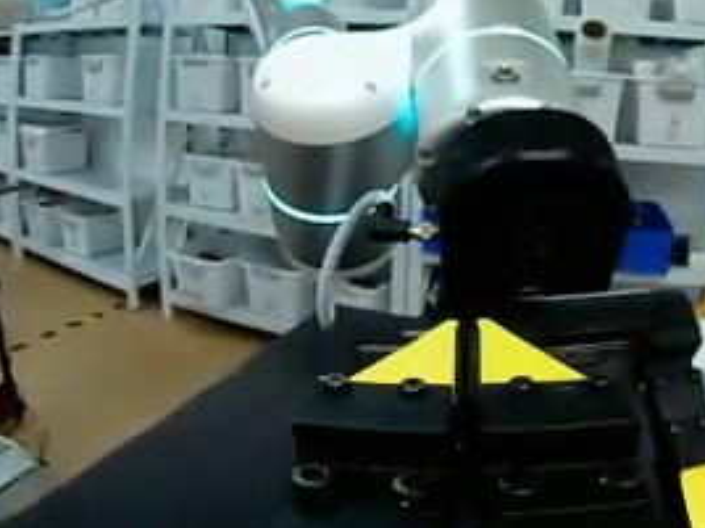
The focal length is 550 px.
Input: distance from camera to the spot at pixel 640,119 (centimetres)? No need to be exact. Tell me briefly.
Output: Along the camera's viewing axis, the spot at pixel 640,119 is 155 centimetres out.
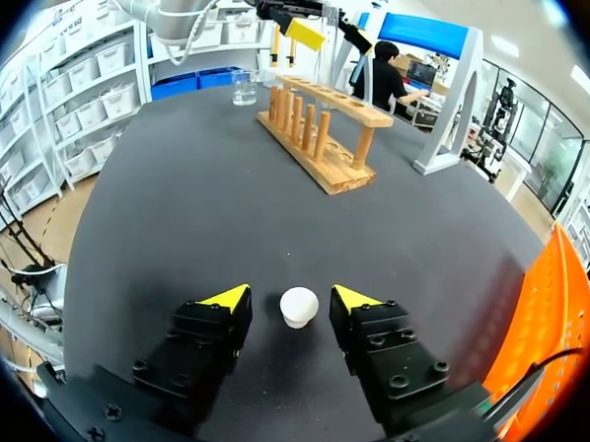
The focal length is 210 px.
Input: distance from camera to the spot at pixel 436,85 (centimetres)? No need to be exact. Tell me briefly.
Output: Along the camera's viewing axis, the spot at pixel 436,85 is 206 centimetres out.
